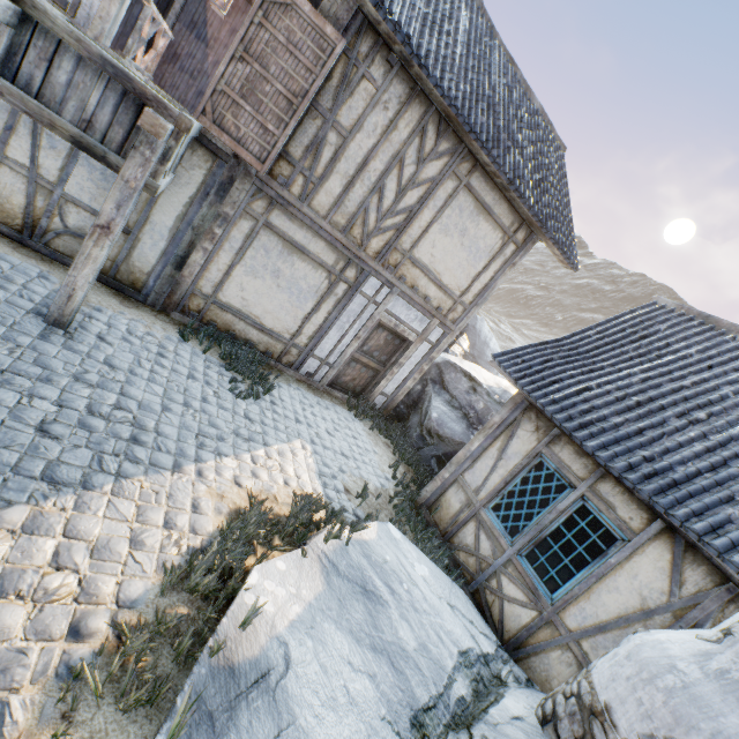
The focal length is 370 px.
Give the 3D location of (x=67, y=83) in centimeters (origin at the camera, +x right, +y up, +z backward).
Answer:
(-304, 288, -372)

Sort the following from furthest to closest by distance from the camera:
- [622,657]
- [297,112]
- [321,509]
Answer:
1. [297,112]
2. [321,509]
3. [622,657]

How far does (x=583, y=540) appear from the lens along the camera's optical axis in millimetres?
4934

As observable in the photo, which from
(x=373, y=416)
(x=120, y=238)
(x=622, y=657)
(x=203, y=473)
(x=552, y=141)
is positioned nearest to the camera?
(x=622, y=657)

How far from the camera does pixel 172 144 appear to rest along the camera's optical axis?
13.8 feet

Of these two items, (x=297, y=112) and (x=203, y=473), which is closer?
(x=203, y=473)

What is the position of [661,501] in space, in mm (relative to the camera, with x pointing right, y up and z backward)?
(3264, -1480, -4137)

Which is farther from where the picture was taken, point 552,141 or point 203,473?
point 552,141

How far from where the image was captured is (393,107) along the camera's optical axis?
631 cm

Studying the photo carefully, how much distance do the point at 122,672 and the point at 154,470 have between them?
186 cm

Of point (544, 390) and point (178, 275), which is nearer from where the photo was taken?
point (544, 390)

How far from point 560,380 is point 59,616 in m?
6.47

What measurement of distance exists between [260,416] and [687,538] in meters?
5.88

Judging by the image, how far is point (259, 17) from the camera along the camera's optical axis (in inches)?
202

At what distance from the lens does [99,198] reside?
5.68m

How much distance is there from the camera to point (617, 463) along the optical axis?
4.64 metres

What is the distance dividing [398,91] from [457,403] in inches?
270

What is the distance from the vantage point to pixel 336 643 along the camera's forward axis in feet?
10.8

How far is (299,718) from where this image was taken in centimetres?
260

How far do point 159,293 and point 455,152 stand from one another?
604 centimetres

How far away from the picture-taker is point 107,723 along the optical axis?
2.28 metres

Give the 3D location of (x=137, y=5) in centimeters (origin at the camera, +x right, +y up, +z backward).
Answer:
(-539, 849, -861)

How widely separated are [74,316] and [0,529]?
3.06 metres
